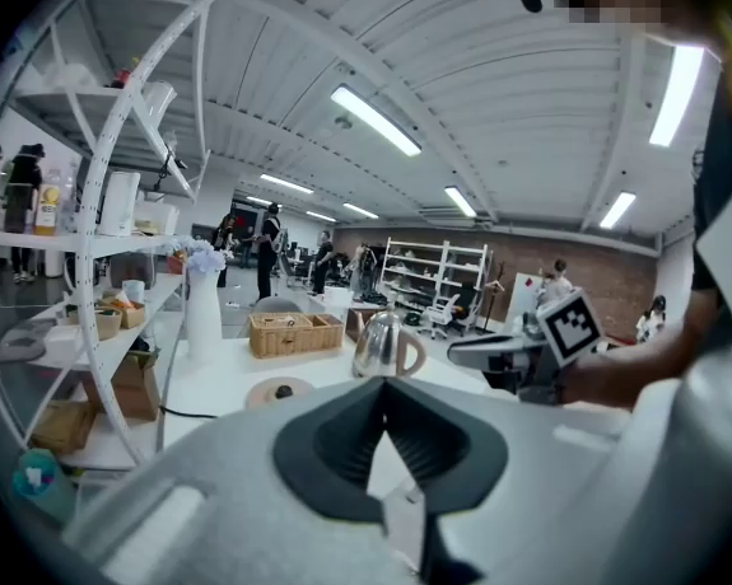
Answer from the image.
- How far into the scene is the surface at 353,157, counting from the camera, in feet? Answer in JSON.
- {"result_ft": 9.8}
- How far into the scene is the surface at 528,249, counting from the camera, in feet? Answer in JSON.
- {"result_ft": 11.2}
- How far into the scene is the surface at 530,167, counting from the camera, in feet? Answer in JSON.
- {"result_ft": 6.0}
- How far into the scene is the surface at 411,314, counting from the camera, in feet? Answer in JSON.
- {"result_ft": 13.3}
